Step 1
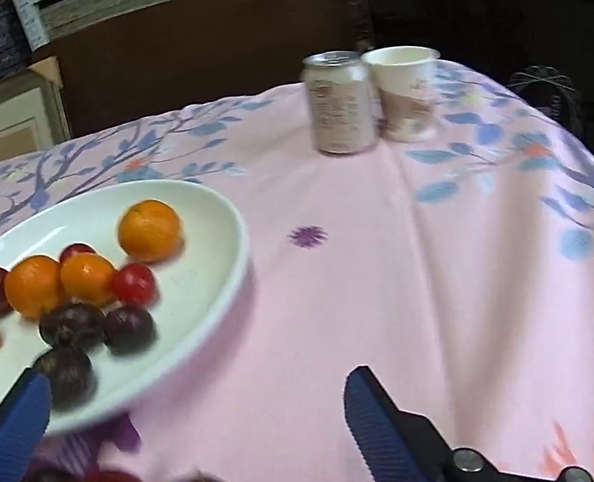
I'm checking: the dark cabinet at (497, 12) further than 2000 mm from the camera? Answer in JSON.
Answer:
{"result": false}
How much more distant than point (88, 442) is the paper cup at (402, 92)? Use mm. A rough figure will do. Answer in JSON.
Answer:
{"result_mm": 190}
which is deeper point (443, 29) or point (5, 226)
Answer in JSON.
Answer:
{"result": "point (443, 29)"}
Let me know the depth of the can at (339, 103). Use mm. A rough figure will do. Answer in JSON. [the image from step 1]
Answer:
{"result_mm": 379}
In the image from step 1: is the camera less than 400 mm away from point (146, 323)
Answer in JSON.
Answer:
{"result": true}
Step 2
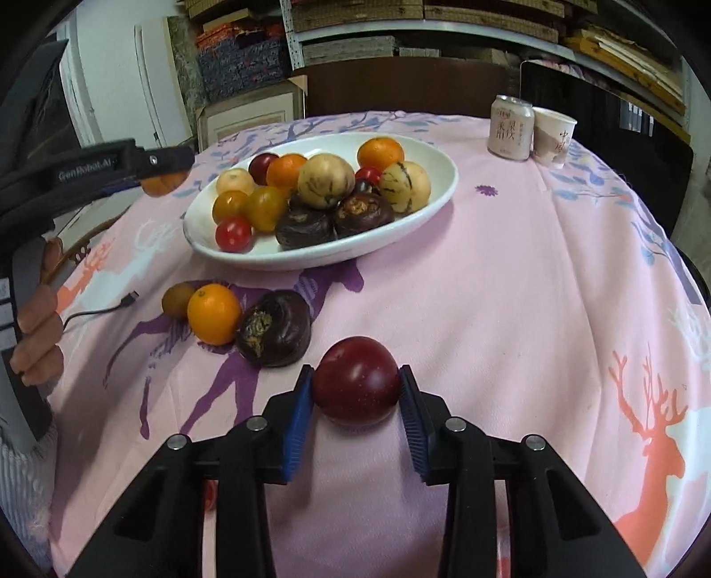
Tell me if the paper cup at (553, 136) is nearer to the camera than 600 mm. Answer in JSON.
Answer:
{"result": true}
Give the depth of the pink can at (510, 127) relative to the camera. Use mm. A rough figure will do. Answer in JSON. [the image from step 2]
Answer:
{"result_mm": 268}
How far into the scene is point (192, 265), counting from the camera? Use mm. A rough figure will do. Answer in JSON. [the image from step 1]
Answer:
{"result_mm": 292}
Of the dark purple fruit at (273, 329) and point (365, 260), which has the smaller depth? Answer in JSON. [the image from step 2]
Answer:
{"result": "dark purple fruit at (273, 329)"}
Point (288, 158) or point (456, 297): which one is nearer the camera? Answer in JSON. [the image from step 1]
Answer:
{"result": "point (456, 297)"}
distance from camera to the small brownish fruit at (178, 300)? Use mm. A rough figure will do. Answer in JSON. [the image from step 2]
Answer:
{"result_mm": 165}
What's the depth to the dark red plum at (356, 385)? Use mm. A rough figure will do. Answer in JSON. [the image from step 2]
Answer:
{"result_mm": 103}
